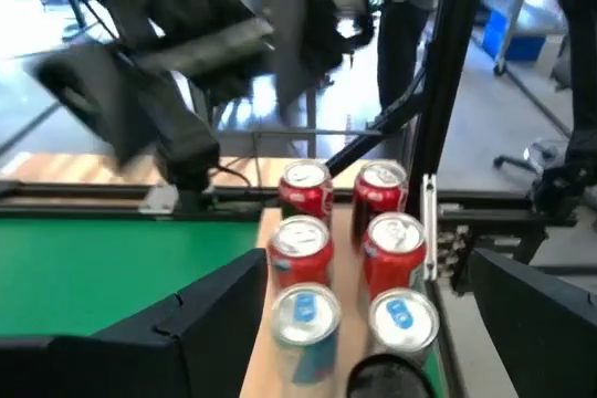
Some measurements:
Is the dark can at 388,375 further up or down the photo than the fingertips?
down
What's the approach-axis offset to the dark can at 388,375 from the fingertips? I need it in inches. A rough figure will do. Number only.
3
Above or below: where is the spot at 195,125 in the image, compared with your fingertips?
above
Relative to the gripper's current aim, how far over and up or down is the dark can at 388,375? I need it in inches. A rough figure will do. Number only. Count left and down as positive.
[-1, 5]
